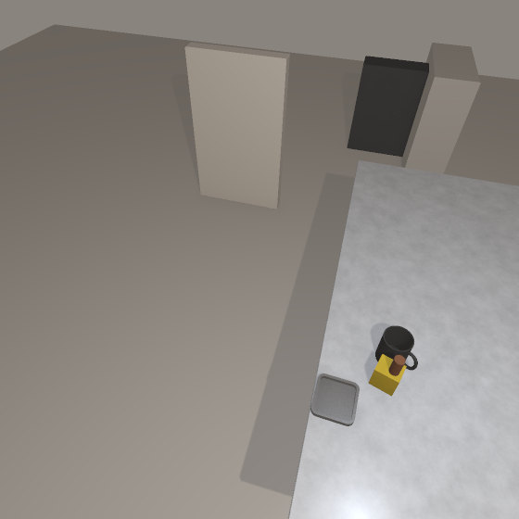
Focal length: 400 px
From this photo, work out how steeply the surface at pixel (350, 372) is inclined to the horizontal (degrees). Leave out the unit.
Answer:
0
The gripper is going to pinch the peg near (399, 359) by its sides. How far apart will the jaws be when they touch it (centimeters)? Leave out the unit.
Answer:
3
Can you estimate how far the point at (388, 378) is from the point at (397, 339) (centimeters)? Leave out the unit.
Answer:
16
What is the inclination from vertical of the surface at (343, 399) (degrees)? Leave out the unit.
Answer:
90
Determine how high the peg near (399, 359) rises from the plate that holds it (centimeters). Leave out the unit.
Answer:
6
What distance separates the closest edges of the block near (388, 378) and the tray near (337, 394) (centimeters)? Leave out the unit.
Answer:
4
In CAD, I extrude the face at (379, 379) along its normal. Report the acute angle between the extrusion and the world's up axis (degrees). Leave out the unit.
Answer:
90
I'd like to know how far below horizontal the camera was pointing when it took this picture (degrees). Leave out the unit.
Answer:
46
